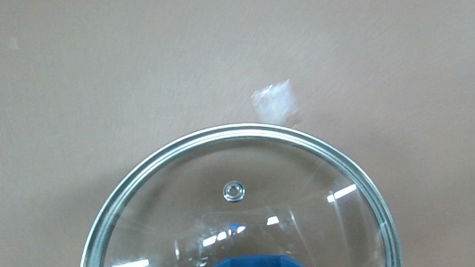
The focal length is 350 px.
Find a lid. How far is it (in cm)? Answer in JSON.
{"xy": [234, 190], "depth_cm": 19.7}
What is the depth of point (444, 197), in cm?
24.0
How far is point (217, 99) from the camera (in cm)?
21.1
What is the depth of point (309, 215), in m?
0.204
